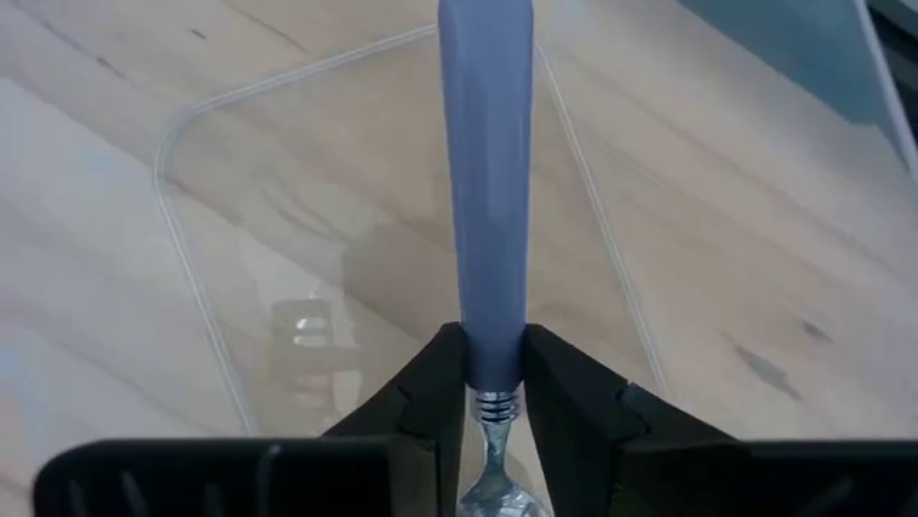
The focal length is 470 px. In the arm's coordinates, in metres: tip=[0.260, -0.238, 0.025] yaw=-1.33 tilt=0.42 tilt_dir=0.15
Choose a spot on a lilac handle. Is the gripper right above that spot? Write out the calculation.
Lilac handle: pixel (485, 171)
Spot straight below the gripper: (501, 340)
Gap right in the picture ≈ -0.006 m
Gap up in the picture ≈ 0.032 m
Picture right, in the arm's axes = (cos(yaw), sin(yaw)) = (cos(-1.33), sin(-1.33)) = (0.238, -0.971)
Picture up, in the arm's axes = (-sin(yaw), cos(yaw)) = (0.971, 0.238)
Move = gap right * picture right + gap up * picture up = -0.006 * (0.238, -0.971) + 0.032 * (0.971, 0.238) = (0.030, 0.013) m
Target = tip + move = (0.260, -0.238) + (0.030, 0.013) = (0.290, -0.225) m
Length of the move = sqrt(0.030^2 + 0.013^2) = 0.033 m
Lined up (within 0.02 m)? 0.033 >= 0.02, so no
